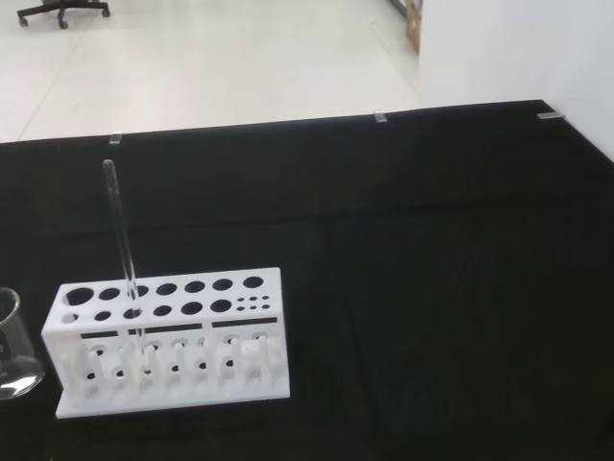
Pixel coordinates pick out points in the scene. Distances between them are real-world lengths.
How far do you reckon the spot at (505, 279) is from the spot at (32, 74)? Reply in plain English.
Going straight from the spot at (505, 279) to the spot at (32, 74) covers 11.4 ft.
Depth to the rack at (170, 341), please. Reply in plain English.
The photo places the rack at (170, 341) at a depth of 2.1 ft.
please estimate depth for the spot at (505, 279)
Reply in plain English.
Looking through the camera, the spot at (505, 279) is about 2.4 ft away.
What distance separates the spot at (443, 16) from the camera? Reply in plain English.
Measured from the camera, the spot at (443, 16) is 5.4 ft away.
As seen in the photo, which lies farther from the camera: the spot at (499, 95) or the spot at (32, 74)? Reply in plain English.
In terms of distance to the camera, between the spot at (499, 95) and the spot at (32, 74) the larger belongs to the spot at (32, 74).
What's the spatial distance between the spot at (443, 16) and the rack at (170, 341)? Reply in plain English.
The distance of the spot at (443, 16) from the rack at (170, 341) is about 4.4 ft.
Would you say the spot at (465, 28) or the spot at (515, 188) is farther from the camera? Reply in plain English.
Of the spot at (465, 28) and the spot at (515, 188), the camera is farther from the spot at (465, 28).
